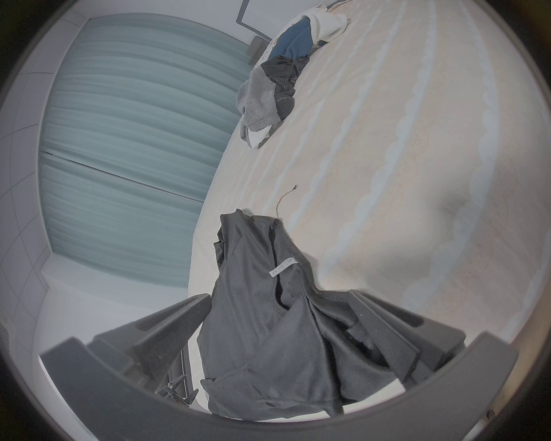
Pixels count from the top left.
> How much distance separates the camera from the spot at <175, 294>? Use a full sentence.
The camera sees the spot at <175, 294> at a depth of 2.010 metres.
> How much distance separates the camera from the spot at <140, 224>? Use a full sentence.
The camera sees the spot at <140, 224> at a depth of 1.422 metres.
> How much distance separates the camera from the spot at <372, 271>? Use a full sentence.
The camera sees the spot at <372, 271> at a depth of 0.102 metres.
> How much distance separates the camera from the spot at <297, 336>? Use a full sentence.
The camera sees the spot at <297, 336> at a depth of 0.126 metres.
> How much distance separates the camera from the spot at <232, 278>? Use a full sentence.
The camera sees the spot at <232, 278> at a depth of 0.305 metres.
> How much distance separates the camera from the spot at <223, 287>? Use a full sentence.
The camera sees the spot at <223, 287> at a depth of 0.332 metres.
